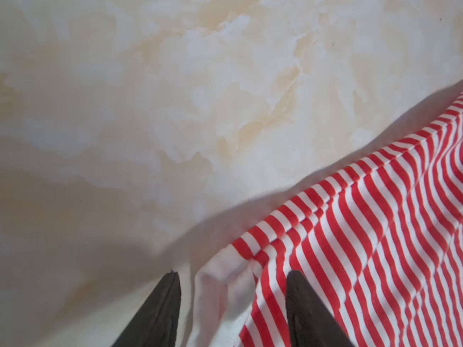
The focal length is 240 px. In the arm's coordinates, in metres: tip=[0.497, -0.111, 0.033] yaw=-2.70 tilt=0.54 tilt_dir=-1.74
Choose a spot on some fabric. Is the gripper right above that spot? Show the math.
Fabric: pixel (424, 240)
Going straight down, the gripper lands at: (221, 278)
Offset right in the image ≈ 0.143 m
Offset up in the image ≈ -0.004 m
Image right, in the arm's axes = (cos(yaw), sin(yaw)) = (cos(-2.70), sin(-2.70)) = (-0.904, -0.427)
Image up, in the arm's axes = (-sin(yaw), cos(yaw)) = (0.427, -0.904)
Move = offset right × image right + offset up × image up = 0.143 × (-0.904, -0.427) + (-0.004) × (0.427, -0.904) = (-0.131, -0.057) m
Target = tip + move = (0.497, -0.111) + (-0.131, -0.057) = (0.366, -0.168) m
Distance to move = √((-0.131)² + (-0.057)²) = 0.143 m
Lined up (within 0.02 m)? 0.143 ≥ 0.02, so no
